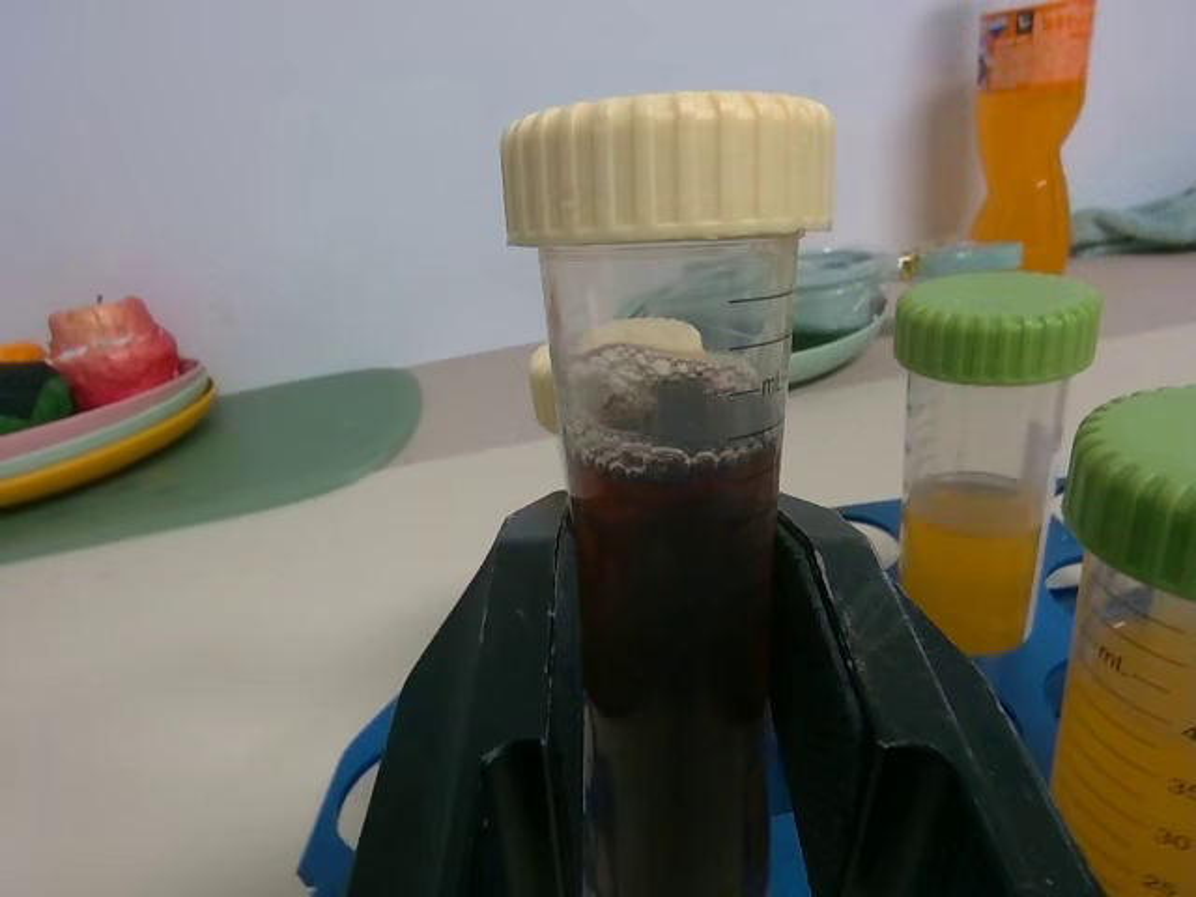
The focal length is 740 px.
width of the cream cap at (654,167):
12 millimetres.
the cream cap at (654,167) tip-to-tip length:
32 millimetres.
sensor-to-cream cap at (654,167) distance:
64 millimetres.
